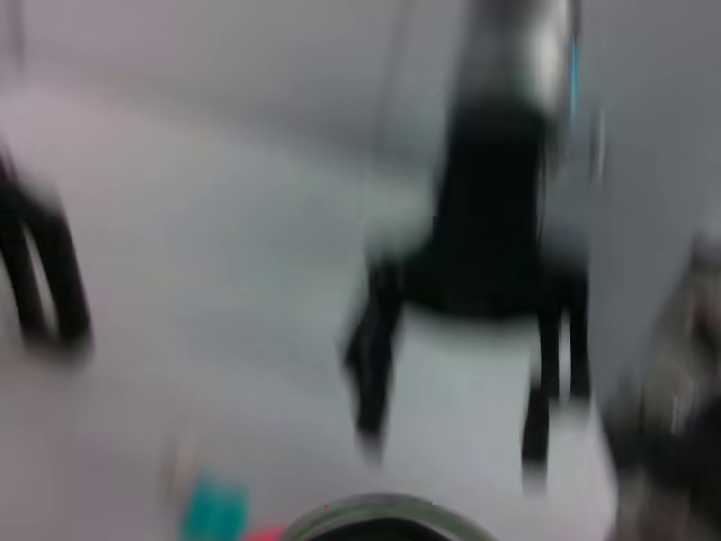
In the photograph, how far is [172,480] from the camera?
0.38 m

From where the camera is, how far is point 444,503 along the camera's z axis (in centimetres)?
41.4

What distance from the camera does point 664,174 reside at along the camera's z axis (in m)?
0.72

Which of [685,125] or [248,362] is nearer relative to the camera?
[248,362]

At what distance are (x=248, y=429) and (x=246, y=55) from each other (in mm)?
440

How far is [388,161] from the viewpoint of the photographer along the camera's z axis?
29.70 inches

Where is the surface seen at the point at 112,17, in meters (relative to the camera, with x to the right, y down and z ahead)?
(-0.243, -0.260, 0.699)

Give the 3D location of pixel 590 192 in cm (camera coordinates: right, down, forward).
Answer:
(25.5, -8.9, 74.2)

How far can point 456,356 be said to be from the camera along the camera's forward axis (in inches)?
20.59

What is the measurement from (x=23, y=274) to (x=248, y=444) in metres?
0.16

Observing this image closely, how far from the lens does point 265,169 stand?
2.207 feet

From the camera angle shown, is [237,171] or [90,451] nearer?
[90,451]

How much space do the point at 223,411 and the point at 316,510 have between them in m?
0.09

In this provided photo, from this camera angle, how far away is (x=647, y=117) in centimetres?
69.5

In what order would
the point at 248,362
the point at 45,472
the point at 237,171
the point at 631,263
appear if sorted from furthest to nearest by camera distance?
the point at 631,263
the point at 237,171
the point at 248,362
the point at 45,472

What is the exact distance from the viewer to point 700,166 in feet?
2.35

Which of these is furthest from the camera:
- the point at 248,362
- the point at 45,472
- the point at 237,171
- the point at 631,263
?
the point at 631,263

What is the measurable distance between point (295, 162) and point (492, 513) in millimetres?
407

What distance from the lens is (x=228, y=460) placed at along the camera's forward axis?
0.40 metres

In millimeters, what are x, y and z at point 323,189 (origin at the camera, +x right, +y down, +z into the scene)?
(-29, -83, 670)

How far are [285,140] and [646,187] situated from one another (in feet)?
1.26

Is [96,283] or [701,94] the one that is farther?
[701,94]

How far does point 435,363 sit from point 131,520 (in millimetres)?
241
